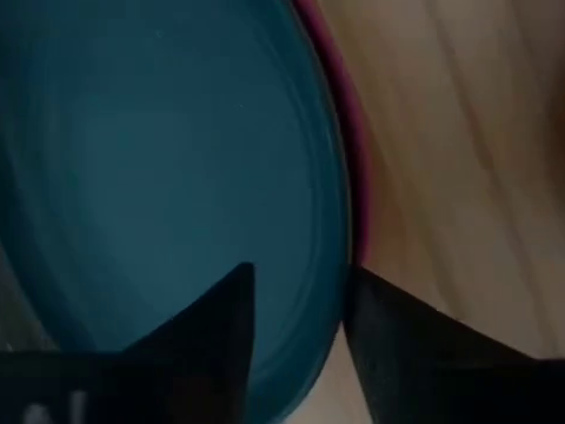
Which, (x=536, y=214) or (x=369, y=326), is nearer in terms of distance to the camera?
(x=369, y=326)

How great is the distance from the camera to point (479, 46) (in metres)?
0.135

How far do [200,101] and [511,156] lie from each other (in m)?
0.115

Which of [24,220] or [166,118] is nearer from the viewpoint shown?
[166,118]

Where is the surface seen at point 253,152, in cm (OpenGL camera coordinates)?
(-1.0, 2.1, -13.4)

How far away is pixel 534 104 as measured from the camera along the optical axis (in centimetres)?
13.3

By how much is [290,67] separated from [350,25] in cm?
5.1

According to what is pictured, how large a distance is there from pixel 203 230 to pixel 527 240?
12.5 cm

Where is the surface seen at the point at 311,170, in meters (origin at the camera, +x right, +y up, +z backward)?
(0.009, 0.013, -0.122)

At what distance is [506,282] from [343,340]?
71 mm

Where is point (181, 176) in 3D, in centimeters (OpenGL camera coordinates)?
(-4.1, 1.5, -15.3)

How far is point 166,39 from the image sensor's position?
141mm

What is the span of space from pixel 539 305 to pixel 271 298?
0.104 metres

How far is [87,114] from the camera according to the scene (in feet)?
0.558

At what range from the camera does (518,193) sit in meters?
0.142

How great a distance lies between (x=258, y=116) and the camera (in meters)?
0.129

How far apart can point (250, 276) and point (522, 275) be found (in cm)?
11.4

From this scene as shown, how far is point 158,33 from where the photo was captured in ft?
0.468

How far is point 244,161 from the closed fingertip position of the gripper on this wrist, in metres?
0.051

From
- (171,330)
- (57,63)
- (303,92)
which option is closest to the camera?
(171,330)

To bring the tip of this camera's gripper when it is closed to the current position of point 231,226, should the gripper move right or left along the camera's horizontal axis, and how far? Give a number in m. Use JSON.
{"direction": "left", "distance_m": 0.026}

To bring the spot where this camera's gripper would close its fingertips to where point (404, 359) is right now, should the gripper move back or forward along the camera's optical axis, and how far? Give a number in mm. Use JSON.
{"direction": "back", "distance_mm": 41}

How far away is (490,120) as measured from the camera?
139 millimetres

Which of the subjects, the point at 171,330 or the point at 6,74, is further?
the point at 6,74

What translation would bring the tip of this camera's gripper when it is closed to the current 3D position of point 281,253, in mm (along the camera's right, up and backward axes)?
(-7, 5, -26)

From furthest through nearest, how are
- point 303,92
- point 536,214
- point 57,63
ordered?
point 57,63, point 536,214, point 303,92

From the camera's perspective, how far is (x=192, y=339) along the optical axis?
0.063 m
